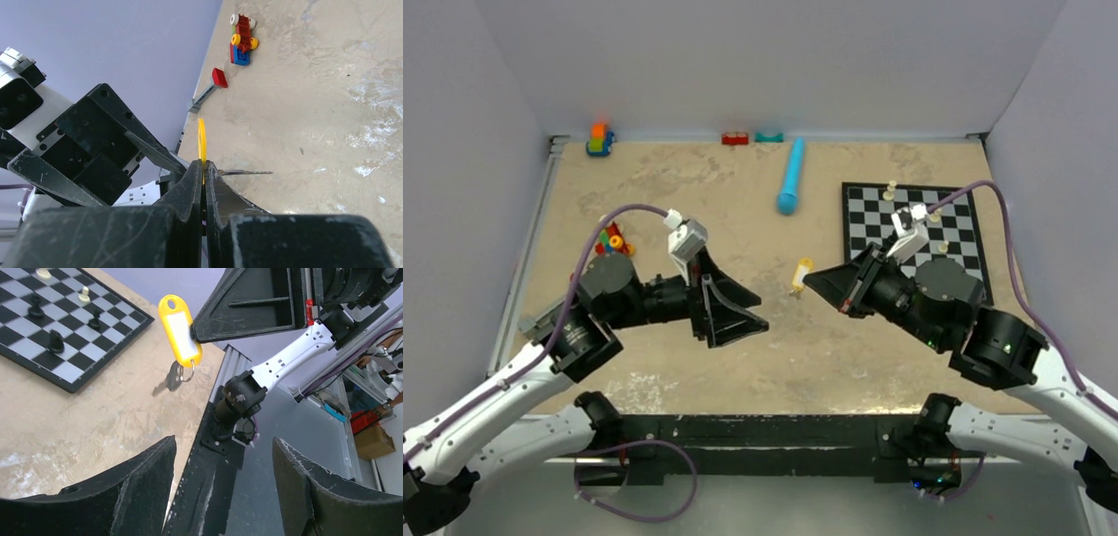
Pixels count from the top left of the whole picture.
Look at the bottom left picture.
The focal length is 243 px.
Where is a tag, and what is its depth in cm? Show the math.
Location: (179, 329)
Opposite edges: (167, 294), (194, 366)
Apparent size = √((194 - 167)² + (366 - 294)²) = 77 px
Physical size ≈ 4.8 cm
Depth = focal length · physical size / apparent size = 243 · 4.8 / 77 = 15.1 cm
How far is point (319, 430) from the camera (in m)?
0.831
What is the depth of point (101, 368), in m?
0.472
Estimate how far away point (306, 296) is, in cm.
18.3
